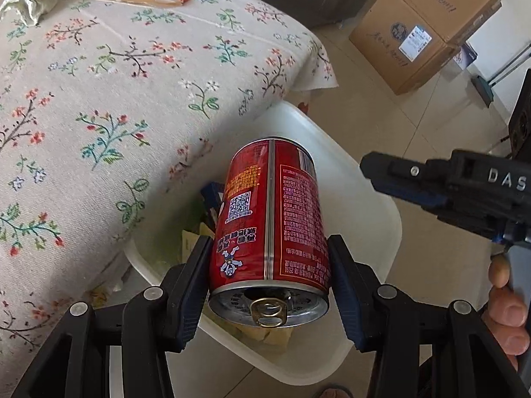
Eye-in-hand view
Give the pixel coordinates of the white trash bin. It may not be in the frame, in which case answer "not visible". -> (383, 211)
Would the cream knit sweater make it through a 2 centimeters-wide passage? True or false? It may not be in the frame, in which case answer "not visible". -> not visible
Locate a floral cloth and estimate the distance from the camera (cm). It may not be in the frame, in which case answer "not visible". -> (64, 108), 14.2 centimeters
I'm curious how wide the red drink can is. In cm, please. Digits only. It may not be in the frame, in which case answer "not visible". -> 4.1
